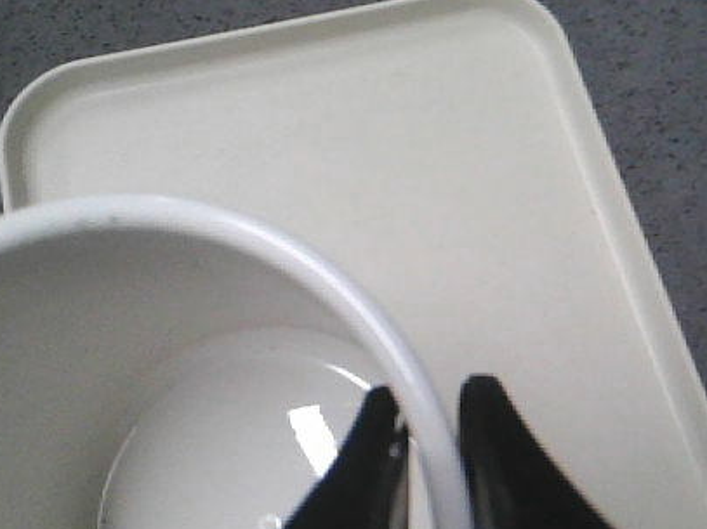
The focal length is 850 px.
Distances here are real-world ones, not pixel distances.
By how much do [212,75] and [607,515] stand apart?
0.223 meters

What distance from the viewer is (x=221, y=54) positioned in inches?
13.52

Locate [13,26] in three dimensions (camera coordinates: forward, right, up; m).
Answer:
(0.355, -0.136, 0.096)

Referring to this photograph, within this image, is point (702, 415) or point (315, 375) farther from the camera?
point (702, 415)

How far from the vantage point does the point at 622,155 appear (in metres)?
0.341

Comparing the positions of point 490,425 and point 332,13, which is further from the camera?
point 332,13

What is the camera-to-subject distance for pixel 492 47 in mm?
353

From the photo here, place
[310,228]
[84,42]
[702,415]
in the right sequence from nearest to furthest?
[702,415], [310,228], [84,42]

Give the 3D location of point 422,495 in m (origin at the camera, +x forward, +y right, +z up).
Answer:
(0.085, 0.007, -0.023)

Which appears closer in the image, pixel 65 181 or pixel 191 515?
pixel 191 515

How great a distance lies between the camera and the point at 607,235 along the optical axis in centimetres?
32.7

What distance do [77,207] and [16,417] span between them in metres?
0.050

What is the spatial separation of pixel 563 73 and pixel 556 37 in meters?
0.015

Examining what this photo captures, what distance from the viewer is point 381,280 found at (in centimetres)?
32.3

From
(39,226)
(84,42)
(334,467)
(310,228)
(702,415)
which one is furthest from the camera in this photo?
(84,42)

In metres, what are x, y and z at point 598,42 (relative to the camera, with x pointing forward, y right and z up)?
(0.357, 0.105, 0.096)

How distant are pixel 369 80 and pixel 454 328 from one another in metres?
0.109

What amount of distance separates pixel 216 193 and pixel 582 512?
26.7cm

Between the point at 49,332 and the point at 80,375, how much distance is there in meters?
0.016

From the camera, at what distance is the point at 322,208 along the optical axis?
0.331m

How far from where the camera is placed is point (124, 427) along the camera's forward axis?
174 millimetres

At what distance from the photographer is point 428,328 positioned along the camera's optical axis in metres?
0.317

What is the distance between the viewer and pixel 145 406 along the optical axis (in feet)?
0.573
